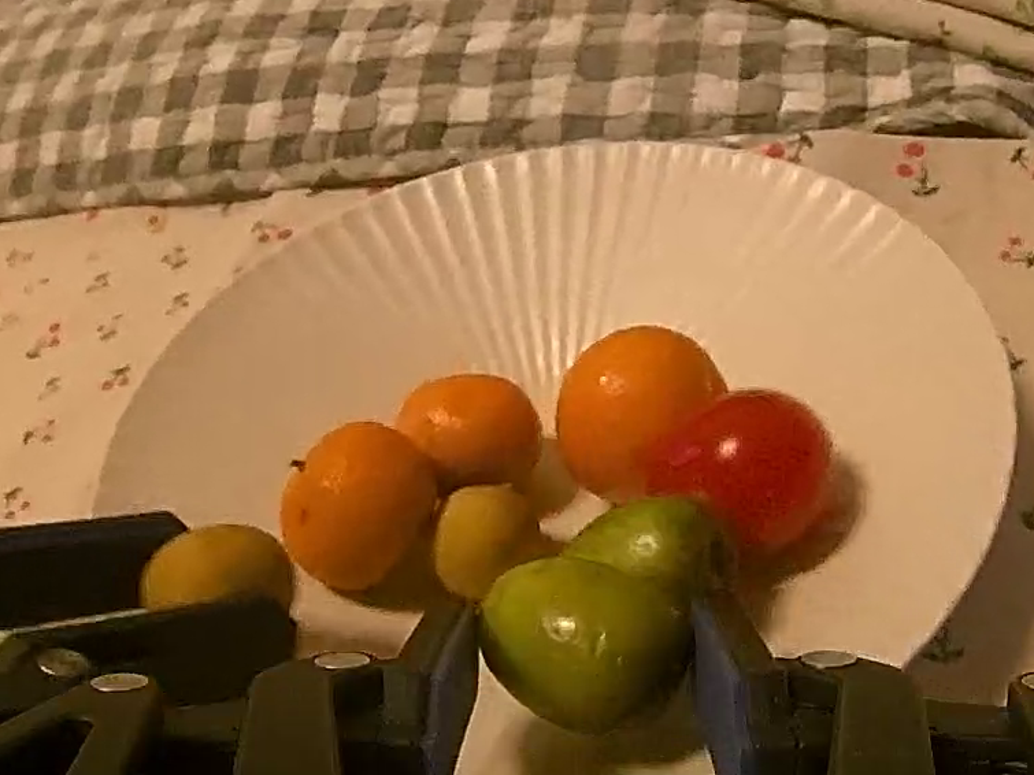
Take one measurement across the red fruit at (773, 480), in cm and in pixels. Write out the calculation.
Actual size: about 3.4 cm
Endpoints: (682, 424), (824, 512)
Size in pixels = sqrt((824 - 682)^2 + (512 - 424)^2) = 167 px
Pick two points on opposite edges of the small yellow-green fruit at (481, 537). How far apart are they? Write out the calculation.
Actual size: about 2.6 cm
Endpoints: (434, 569), (533, 502)
Size in pixels = sqrt((533 - 434)^2 + (569 - 502)^2) = 120 px
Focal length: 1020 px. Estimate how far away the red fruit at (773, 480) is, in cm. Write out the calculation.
Distance from the camera = focal length * actual size / size in pixels = 1020 * 3.4 / 167 = 20.8 cm
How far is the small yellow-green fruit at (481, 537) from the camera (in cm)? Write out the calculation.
Distance from the camera = focal length * actual size / size in pixels = 1020 * 2.6 / 120 = 22.1 cm
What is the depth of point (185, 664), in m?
0.150
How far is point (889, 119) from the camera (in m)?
0.319
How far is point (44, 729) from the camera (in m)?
0.078
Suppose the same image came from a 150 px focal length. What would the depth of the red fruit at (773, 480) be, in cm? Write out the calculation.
Distance from the camera = focal length * actual size / size in pixels = 150 * 3.4 / 167 = 3.1 cm
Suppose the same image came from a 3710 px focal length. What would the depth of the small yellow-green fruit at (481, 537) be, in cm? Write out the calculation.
Distance from the camera = focal length * actual size / size in pixels = 3710 * 2.6 / 120 = 80.4 cm
